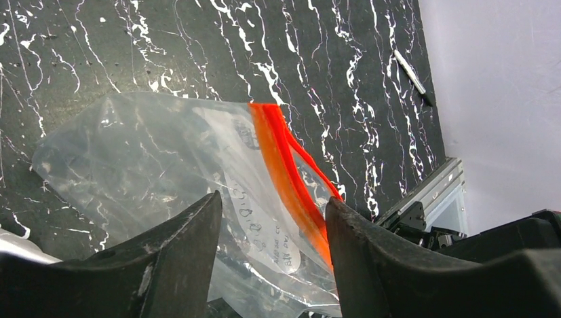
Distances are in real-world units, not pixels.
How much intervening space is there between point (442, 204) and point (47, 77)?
2.458 feet

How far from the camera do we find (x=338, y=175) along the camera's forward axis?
474 millimetres

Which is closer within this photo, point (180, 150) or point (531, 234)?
point (531, 234)

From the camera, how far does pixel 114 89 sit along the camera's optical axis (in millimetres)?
285

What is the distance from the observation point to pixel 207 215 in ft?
0.392

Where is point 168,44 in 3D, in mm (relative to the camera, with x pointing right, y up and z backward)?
(-120, 123, -312)

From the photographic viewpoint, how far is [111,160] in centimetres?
28.6

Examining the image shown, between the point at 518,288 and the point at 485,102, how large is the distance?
70.6cm

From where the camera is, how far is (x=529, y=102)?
21.63 inches

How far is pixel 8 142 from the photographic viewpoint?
0.790ft

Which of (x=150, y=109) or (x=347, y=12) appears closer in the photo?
(x=150, y=109)

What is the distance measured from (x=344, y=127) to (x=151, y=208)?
0.310 m

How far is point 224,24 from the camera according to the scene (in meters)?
0.348

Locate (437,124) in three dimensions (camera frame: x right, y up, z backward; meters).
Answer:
(0.347, 0.077, -0.649)

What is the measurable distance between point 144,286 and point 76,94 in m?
0.272

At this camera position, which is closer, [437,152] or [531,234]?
[531,234]

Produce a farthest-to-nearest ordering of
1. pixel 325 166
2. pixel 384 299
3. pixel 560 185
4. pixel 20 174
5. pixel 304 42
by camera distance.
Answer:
pixel 560 185, pixel 325 166, pixel 304 42, pixel 20 174, pixel 384 299

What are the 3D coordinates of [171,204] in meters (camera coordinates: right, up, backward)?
(-0.120, -0.050, -0.320)

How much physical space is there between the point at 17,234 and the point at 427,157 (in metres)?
0.671

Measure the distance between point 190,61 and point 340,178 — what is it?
0.284 metres

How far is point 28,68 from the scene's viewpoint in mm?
246

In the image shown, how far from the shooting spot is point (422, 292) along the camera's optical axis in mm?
50

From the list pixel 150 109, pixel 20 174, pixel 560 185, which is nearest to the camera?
pixel 20 174
